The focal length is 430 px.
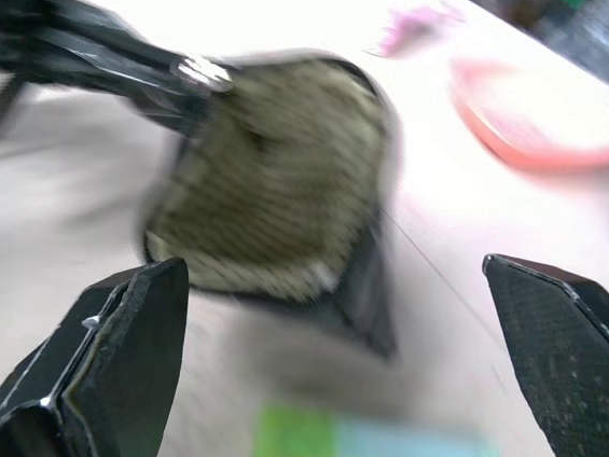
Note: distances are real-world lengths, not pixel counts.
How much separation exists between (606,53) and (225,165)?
2.790 feet

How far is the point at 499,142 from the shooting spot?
1.144 ft

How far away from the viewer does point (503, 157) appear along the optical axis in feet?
1.182

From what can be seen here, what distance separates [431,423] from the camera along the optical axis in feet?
0.675

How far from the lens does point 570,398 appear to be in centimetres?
7.3

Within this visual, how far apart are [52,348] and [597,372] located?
8.3 cm

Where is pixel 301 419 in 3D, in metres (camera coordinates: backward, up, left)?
(-0.197, -0.089, 0.002)

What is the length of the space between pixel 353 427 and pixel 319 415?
16mm

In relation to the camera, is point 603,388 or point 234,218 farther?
point 234,218

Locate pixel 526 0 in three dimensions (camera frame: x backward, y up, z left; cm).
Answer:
(-86.9, 46.6, -45.3)

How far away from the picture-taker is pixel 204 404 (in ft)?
0.644

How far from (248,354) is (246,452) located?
0.046 metres

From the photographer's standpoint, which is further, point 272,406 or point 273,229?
point 272,406

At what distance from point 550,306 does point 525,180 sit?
30.4 centimetres

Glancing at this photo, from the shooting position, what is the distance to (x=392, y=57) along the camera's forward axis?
44.0 cm

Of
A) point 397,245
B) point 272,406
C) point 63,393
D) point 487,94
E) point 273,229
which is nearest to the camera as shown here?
point 63,393

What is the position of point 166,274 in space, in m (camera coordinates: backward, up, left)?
(-0.084, -0.009, 0.028)

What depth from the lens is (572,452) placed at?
0.073m

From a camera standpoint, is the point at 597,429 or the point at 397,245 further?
the point at 397,245

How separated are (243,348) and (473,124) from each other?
274 mm

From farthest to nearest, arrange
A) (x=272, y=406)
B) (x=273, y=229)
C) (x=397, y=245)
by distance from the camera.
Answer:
1. (x=397, y=245)
2. (x=272, y=406)
3. (x=273, y=229)

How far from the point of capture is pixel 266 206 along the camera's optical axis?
167 millimetres

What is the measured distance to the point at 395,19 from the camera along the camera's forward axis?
0.492m
